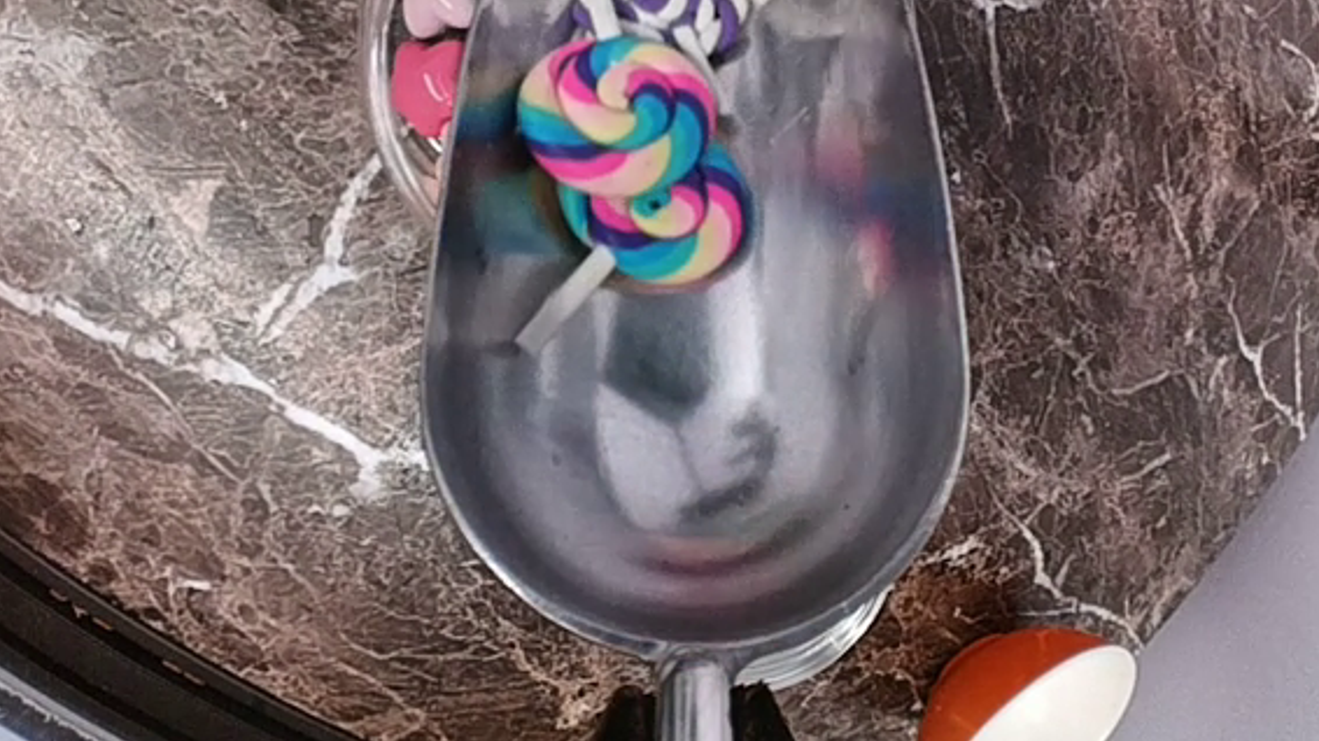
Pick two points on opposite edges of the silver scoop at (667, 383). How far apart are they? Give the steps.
Actual span ≈ 6.9 cm
Endpoints: (422, 383), (965, 383)
Span in pixels = 965 - 422 = 543 px
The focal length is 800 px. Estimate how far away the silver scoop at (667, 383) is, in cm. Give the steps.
Depth = focal length * actual span / span in pixels = 800 * 6.9 / 543 = 10.2 cm
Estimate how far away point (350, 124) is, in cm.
18.3
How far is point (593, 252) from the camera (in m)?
0.114
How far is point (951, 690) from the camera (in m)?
0.306
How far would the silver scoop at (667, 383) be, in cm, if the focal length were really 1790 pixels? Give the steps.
Depth = focal length * actual span / span in pixels = 1790 * 6.9 / 543 = 22.7 cm
